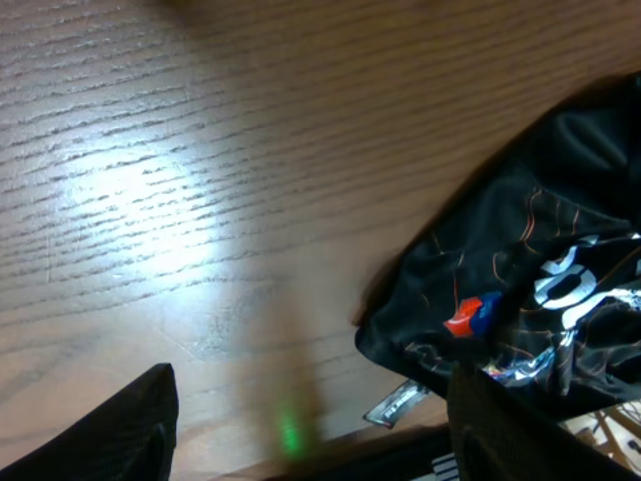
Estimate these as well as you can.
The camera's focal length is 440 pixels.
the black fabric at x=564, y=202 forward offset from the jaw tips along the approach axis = 0.120 m
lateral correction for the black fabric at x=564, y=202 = right
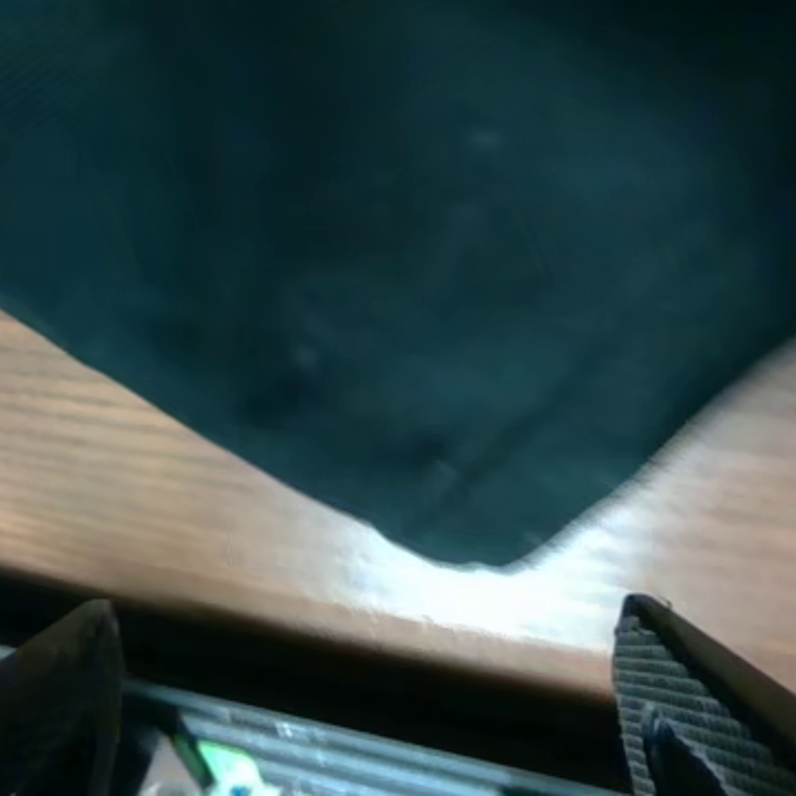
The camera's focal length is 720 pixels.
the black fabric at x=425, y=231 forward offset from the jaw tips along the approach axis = 0.022 m
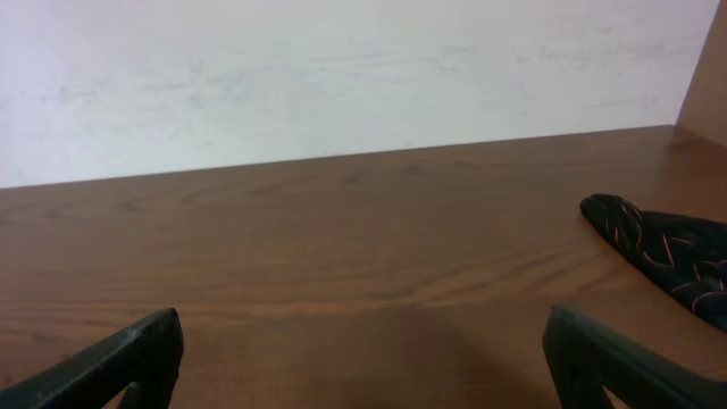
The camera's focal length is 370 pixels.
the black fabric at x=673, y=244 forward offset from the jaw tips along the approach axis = 0.226 m
